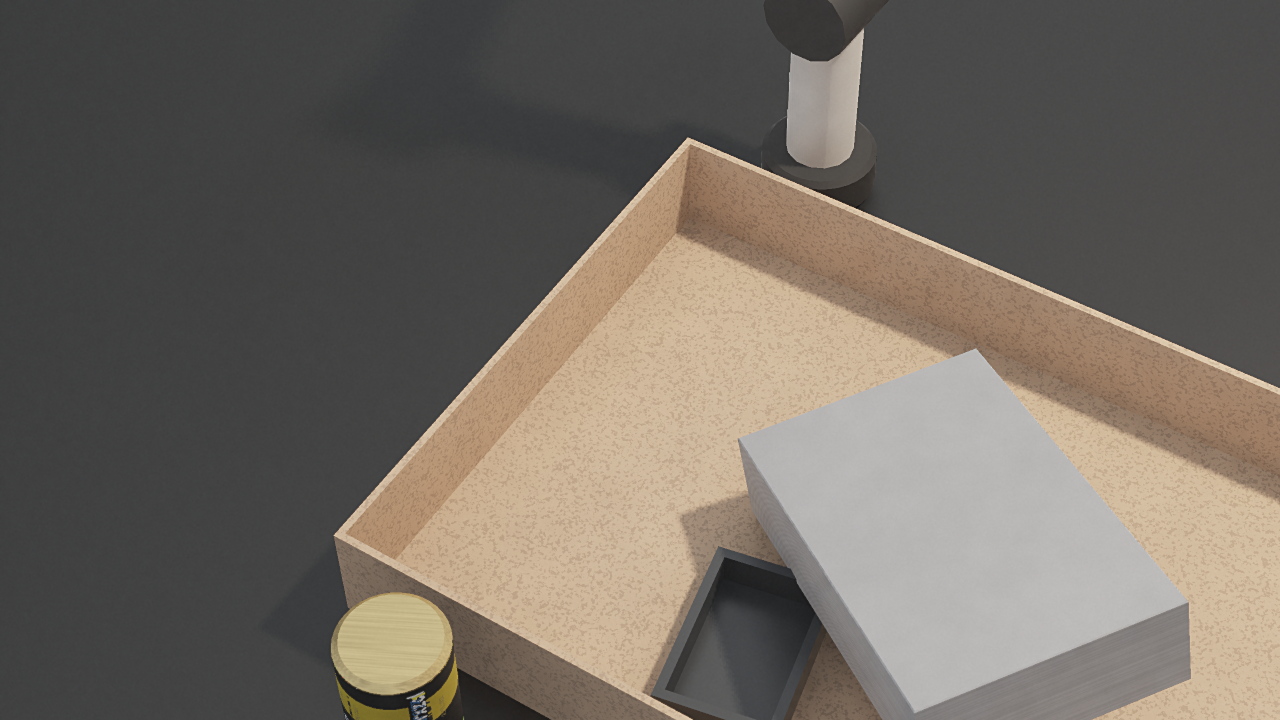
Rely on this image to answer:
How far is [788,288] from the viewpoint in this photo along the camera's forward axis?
150.3cm

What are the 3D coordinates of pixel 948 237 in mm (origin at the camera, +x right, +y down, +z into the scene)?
(219, -87, 1538)

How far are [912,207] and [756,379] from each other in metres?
0.201

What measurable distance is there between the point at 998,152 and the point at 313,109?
0.512 m

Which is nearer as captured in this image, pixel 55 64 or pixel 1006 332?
pixel 1006 332

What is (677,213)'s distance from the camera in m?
1.527

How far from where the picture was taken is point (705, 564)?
1.352 metres

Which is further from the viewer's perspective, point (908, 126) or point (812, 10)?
point (908, 126)

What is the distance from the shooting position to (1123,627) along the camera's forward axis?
1158mm

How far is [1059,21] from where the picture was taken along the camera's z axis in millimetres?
1689

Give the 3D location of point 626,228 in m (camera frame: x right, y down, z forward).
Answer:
(-0.009, -0.088, 1.459)

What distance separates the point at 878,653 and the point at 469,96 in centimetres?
64.2

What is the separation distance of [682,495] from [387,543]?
0.628ft

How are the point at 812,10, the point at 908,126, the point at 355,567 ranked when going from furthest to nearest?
the point at 908,126, the point at 812,10, the point at 355,567

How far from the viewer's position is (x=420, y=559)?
135.7 cm

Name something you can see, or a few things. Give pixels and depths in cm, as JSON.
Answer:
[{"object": "tray", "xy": [742, 644], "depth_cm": 130.9}]

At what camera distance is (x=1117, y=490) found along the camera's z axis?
1.386 m

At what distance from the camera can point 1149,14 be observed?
1.693 metres
